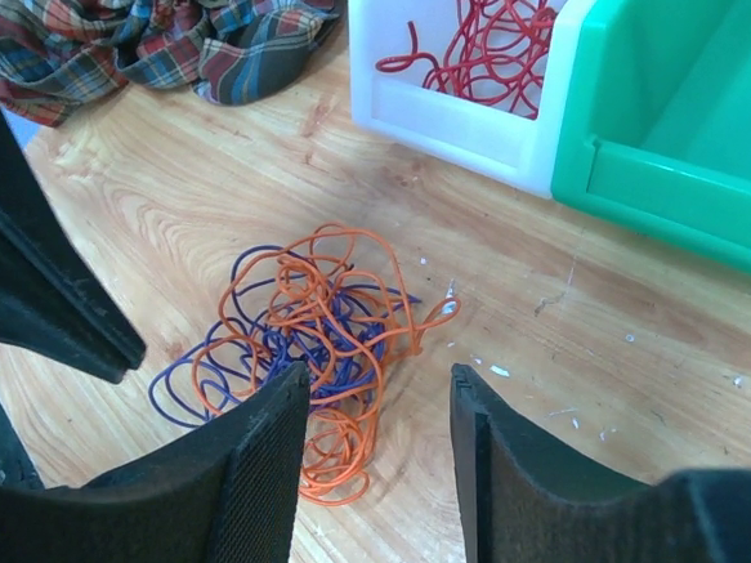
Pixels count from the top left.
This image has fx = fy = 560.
<question>what is distance of the white bin at (501, 144) to the camera
Answer in inches. Number only.</question>
<answer>9.2</answer>
<question>How far sideways must you move the gripper to be aligned with the white bin at (501, 144) (inches)? Number only. Use signs: + is left.</question>
<answer>-1.8</answer>
